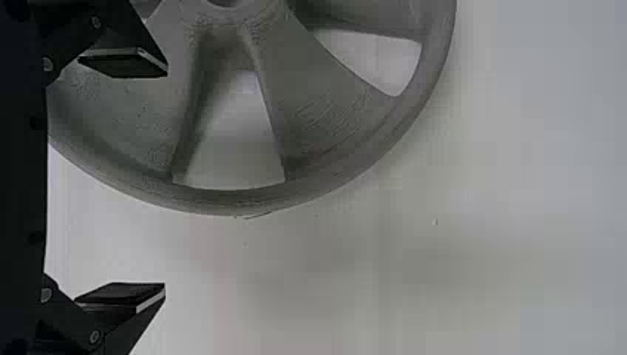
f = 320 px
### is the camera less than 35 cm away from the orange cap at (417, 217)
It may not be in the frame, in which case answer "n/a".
n/a

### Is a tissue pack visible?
Nope.

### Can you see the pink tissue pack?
Nope.

